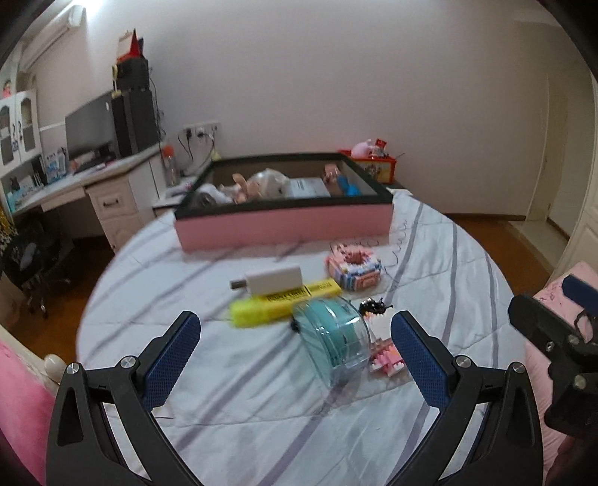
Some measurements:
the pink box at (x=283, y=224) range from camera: 272 mm.
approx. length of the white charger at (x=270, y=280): 65 mm.
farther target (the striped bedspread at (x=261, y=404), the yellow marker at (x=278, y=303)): The yellow marker.
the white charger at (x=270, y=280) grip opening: 21 mm.
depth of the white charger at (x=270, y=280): 197 mm.
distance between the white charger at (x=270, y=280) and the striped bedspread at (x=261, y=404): 103 mm.
